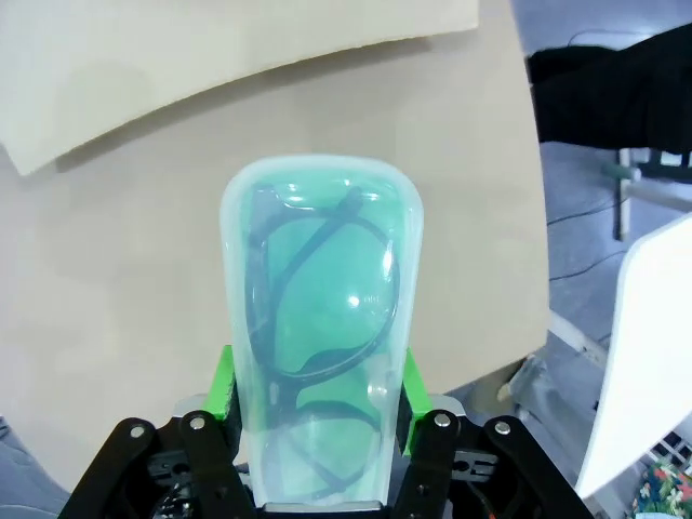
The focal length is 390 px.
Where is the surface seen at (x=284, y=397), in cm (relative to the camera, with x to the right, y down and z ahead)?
(-2.2, 4.6, 13.2)

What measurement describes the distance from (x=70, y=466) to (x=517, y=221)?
53.6 cm

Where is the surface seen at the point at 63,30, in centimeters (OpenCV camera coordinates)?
(-15.7, -13.0, 14.4)

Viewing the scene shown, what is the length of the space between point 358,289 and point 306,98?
0.187m

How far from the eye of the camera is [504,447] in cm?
9.3

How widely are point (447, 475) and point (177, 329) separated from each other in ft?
0.876

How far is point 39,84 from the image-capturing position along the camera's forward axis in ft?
0.523

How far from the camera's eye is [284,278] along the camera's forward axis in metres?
0.123

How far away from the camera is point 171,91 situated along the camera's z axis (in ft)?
0.663

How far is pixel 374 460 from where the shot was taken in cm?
14.4

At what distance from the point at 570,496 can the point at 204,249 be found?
271mm

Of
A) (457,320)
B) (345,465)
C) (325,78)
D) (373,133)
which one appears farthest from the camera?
(457,320)

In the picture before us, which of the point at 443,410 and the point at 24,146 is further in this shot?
the point at 24,146

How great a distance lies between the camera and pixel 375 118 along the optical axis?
275mm

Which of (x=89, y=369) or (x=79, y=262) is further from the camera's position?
(x=89, y=369)

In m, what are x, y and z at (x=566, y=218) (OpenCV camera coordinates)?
(0.900, -0.196, 1.423)

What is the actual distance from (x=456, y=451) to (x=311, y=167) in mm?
93

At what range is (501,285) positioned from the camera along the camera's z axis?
1.160 feet

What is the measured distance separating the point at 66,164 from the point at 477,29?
1.113 feet

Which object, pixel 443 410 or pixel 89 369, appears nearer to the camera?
pixel 443 410

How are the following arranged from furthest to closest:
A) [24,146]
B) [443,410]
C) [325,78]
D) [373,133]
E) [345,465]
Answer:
[373,133], [325,78], [24,146], [345,465], [443,410]

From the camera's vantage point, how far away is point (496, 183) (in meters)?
0.316

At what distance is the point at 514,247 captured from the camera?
0.343 m
